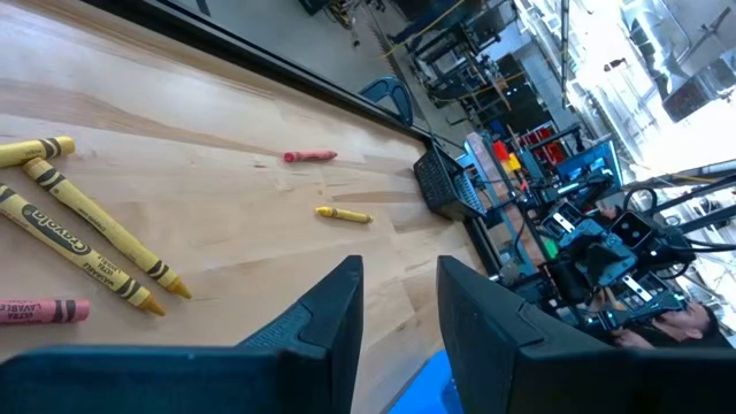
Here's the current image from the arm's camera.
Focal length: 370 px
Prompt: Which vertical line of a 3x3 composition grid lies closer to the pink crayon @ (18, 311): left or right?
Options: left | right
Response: left

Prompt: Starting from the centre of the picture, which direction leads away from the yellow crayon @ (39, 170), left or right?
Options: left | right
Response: right

